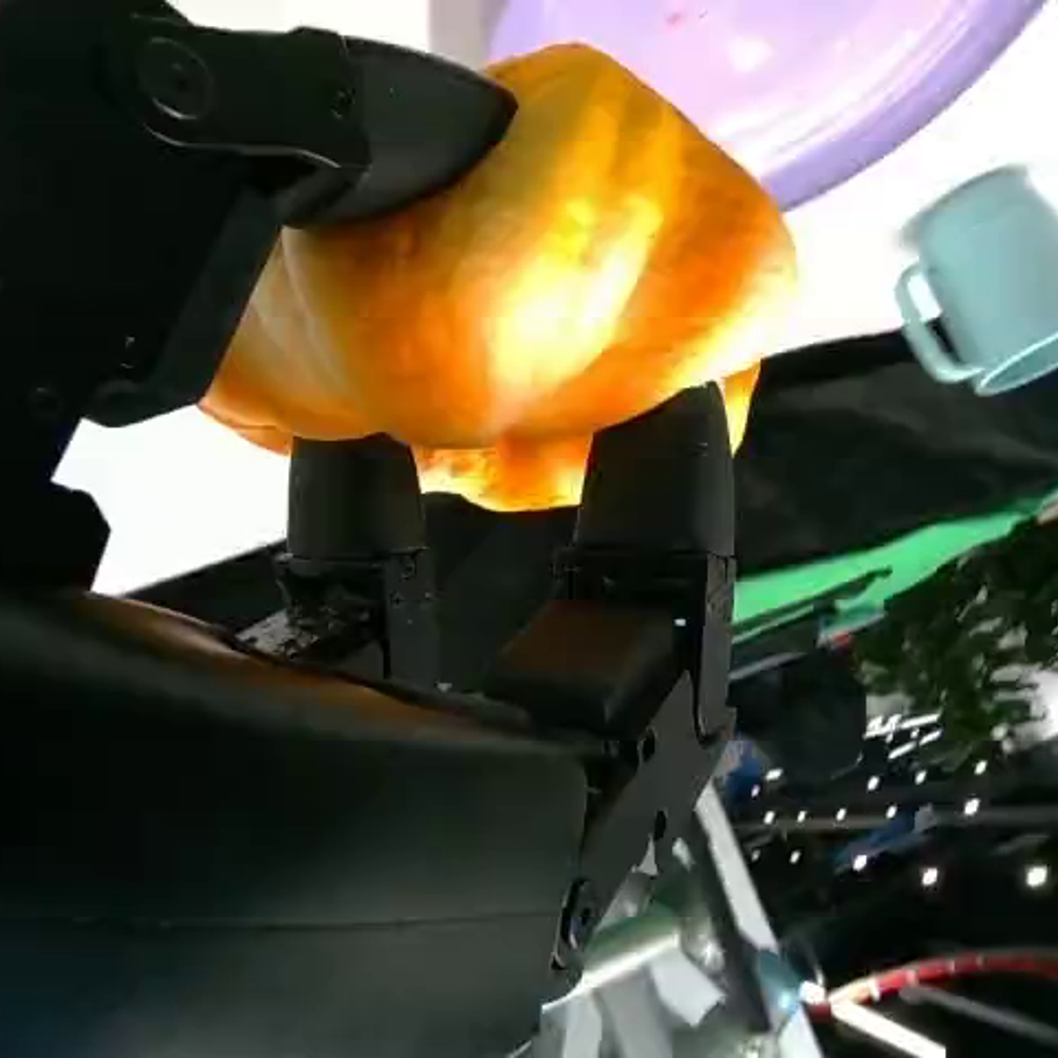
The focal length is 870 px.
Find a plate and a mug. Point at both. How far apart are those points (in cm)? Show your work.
Plate: pixel (776, 80), depth ≈ 29.4 cm
Mug: pixel (1001, 285), depth ≈ 42.7 cm
Gap across the image ≈ 14.2 cm
Depth gap = 42.7 - 29.4 = 13.3 cm
Distance = √(gap across the image² + depth gap²) = √(14.2² + 13.3²) = 19.5 cm
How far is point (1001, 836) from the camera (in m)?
5.375
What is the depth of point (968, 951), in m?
5.227
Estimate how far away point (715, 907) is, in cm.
86.5
